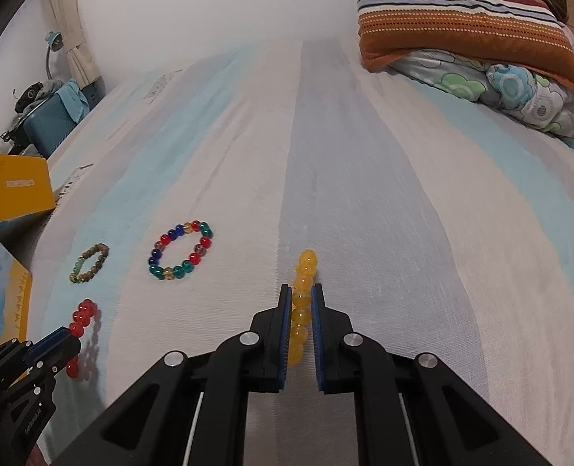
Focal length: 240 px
### Tell me the distance from the camera to point (136, 358). Answer in a sentence.
In this image, the depth of point (136, 358) is roughly 14.7 centimeters.

### distance camera point (249, 209)
Tell me briefly.
Point (249, 209) appears at a camera distance of 23.2 centimeters.

### Point (246, 312): more than 30 centimeters from the lens or not?
No

### Estimate the true distance between point (321, 28) and point (136, 358). Tell me briefly.
The distance separating point (321, 28) and point (136, 358) is roughly 111.6 centimeters.

